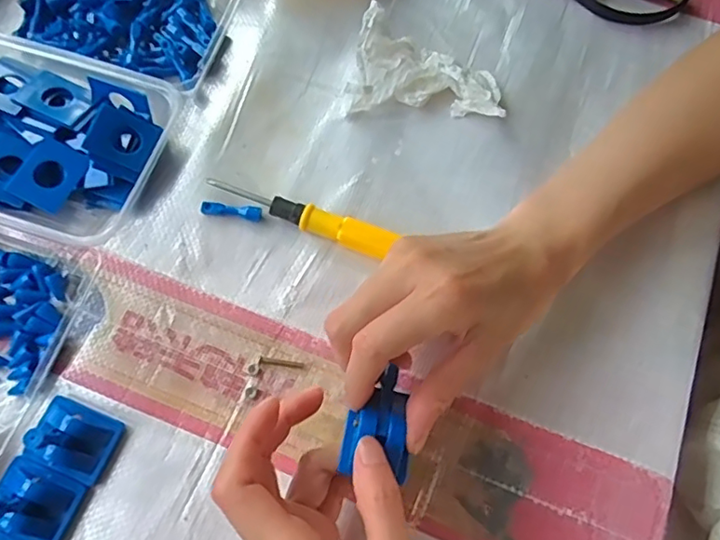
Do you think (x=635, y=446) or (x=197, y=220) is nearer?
(x=635, y=446)

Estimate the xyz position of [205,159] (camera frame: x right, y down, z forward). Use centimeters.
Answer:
(-10.2, -7.4, 37.7)

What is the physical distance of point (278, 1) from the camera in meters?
0.406

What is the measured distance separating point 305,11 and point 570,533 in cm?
37.8

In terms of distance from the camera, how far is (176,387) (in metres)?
0.339

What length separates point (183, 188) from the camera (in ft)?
1.223

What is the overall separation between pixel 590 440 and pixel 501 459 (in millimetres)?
51

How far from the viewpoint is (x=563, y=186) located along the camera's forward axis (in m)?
0.326

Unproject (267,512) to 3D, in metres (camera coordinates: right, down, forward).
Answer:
(-0.038, 0.100, 0.249)

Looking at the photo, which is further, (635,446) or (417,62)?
(417,62)

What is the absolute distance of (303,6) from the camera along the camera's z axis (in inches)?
16.11

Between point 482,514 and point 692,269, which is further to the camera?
point 692,269

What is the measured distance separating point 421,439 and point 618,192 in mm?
174

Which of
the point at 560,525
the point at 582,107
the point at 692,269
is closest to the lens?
the point at 560,525

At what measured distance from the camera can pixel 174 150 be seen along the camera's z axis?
382 millimetres

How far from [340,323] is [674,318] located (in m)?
0.209

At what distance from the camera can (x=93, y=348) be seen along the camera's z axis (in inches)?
13.64

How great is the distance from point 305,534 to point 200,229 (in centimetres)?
19.5

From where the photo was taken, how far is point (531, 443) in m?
0.324

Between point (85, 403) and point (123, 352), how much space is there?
3.3 centimetres

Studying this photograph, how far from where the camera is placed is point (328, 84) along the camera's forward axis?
39.3 cm

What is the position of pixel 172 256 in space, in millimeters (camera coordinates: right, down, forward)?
(-116, -9, 361)

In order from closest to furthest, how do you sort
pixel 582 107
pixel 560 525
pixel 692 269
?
pixel 560 525 < pixel 692 269 < pixel 582 107
